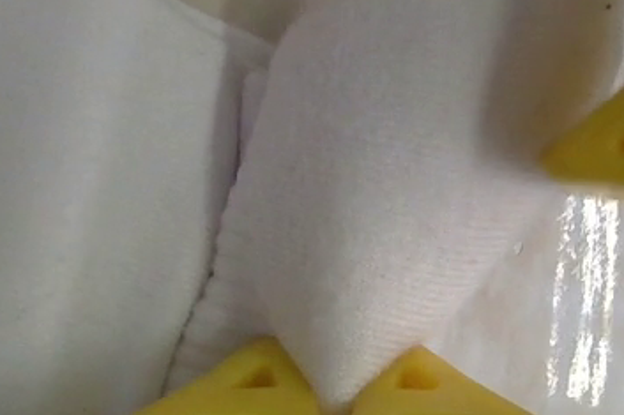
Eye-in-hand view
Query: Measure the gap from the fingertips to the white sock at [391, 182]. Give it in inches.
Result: roughly 1.3 in
